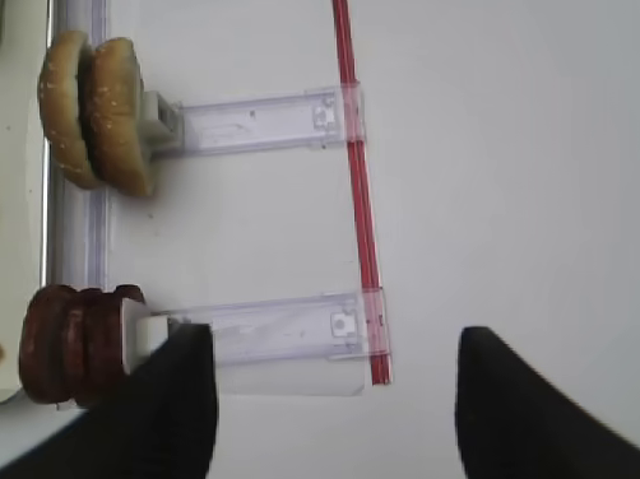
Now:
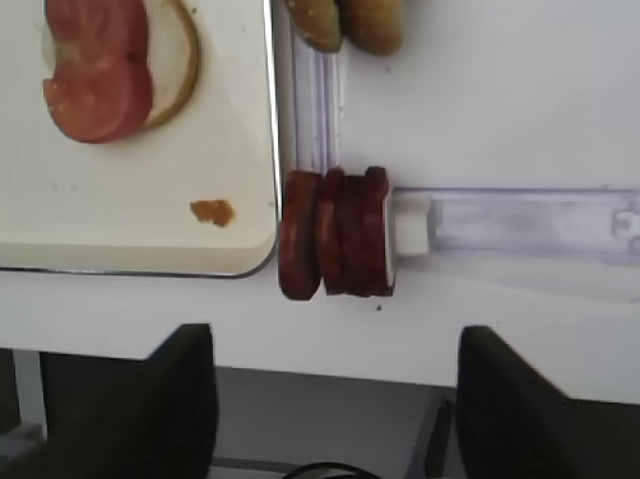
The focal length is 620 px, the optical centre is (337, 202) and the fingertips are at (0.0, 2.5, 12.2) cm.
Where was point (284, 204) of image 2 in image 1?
[31, 306]
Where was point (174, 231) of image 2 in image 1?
out of view
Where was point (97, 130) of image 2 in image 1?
out of view
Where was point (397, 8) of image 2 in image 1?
[132, 145]
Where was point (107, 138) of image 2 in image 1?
out of view
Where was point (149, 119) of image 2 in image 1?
out of view
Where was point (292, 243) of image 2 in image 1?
[33, 336]
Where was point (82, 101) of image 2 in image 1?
out of view
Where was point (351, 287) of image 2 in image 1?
[99, 390]
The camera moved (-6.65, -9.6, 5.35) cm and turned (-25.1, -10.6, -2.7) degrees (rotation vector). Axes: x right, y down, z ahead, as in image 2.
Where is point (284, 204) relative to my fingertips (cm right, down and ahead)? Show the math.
Match in image 1: (31, 306)
Lens distortion: small
Corrected for the turn = (31, 306) rotated by (25.1, 10.6, 2.7) degrees = (160, 19)
Parallax in y = 19 - 204 = -185 px
Pixels from centre = 19 - 202 = -183 px
Depth = (focal length * move down - pixels from centre * move ahead) / parallax = (620 * (-9.6) - (-183) * 5.35) / (-185) = (-5952 - (-979.05)) / (-185) = -4972.95 / (-185) = 26.9 cm
Right of the camera = (x - centre x) * depth / focal length = (284 - 337) * 26.9 / 620 = -2.3 cm
Down from the camera = (y - centre y) * depth / focal length = (204 - 202) * 26.9 / 620 = 0.1 cm
Offset = (right, down, depth) - fingertips = (-2.3, 0.1, 26.9) - (0.0, 2.5, 12.2) = (-2.3, -2.4, 14.7) cm
Between the fingers? no
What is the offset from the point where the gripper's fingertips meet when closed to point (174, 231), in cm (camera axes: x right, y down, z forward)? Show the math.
Match in image 1: out of view, so can't triangulate
Estimated depth: about 35.3 cm
Right of the camera = (x - centre x) * depth / focal length = (174 - 337) * 35.3 / 620 = -9.3 cm
Down from the camera = (y - centre y) * depth / focal length = (231 - 202) * 35.3 / 620 = 1.7 cm
Offset = (right, down, depth) - fingertips = (-9.3, 1.7, 35.3) - (0.0, 2.5, 12.2) = (-9.3, -0.8, 23.1) cm
Between the fingers? no
